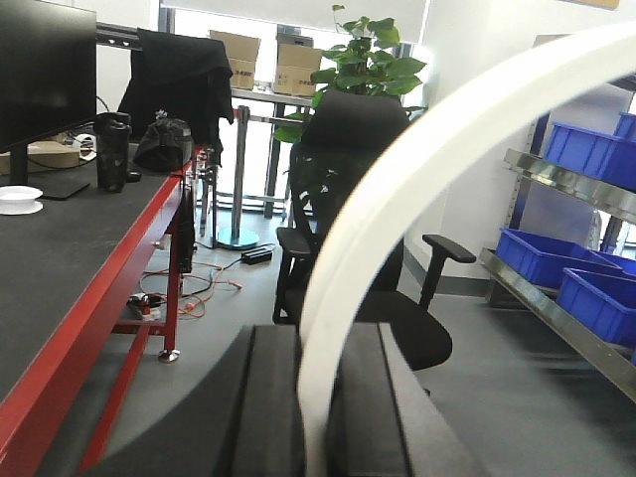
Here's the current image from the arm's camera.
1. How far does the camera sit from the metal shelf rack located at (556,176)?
About 83 inches
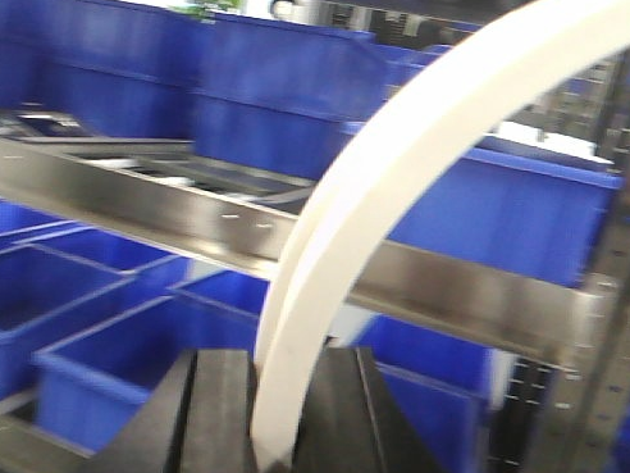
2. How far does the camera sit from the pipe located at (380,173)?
About 3 inches
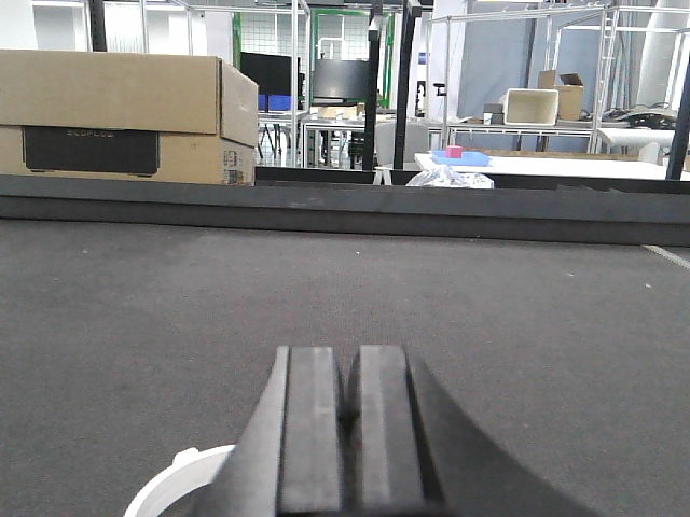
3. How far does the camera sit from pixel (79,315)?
About 23 inches
